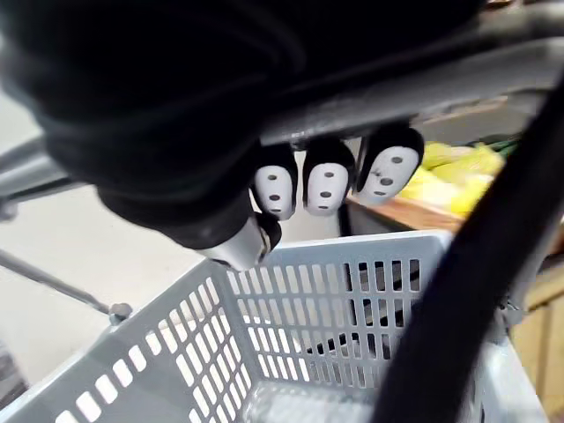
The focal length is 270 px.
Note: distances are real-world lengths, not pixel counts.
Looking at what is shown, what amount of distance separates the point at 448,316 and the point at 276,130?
57 millimetres

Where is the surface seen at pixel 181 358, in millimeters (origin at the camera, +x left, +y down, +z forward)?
(95, 140, 273)

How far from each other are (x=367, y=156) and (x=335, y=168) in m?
0.011

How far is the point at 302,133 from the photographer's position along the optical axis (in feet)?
0.220

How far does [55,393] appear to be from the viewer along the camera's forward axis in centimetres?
18.1

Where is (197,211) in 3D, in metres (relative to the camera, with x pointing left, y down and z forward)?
(0.020, -0.003, 0.067)

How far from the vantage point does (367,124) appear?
65 mm

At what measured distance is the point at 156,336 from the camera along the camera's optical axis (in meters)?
0.241

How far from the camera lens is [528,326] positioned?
0.548 meters

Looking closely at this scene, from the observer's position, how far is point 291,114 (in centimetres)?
6.5

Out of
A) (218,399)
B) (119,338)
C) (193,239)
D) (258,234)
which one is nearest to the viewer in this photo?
(193,239)

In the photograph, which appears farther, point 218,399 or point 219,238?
point 218,399

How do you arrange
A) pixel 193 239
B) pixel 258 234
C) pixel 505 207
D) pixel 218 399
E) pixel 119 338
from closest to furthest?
pixel 505 207 → pixel 193 239 → pixel 258 234 → pixel 119 338 → pixel 218 399

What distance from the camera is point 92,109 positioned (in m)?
0.047

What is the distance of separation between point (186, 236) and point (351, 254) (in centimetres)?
21.8

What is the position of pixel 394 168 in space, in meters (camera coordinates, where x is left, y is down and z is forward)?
(-0.038, -0.017, 0.085)

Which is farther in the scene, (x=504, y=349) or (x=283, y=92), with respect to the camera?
(x=504, y=349)

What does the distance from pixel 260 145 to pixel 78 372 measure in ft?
0.747

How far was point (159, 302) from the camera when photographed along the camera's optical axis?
0.264 m

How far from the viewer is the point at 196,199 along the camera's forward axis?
66 mm

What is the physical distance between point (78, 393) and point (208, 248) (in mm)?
200

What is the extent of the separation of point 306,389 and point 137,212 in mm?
356
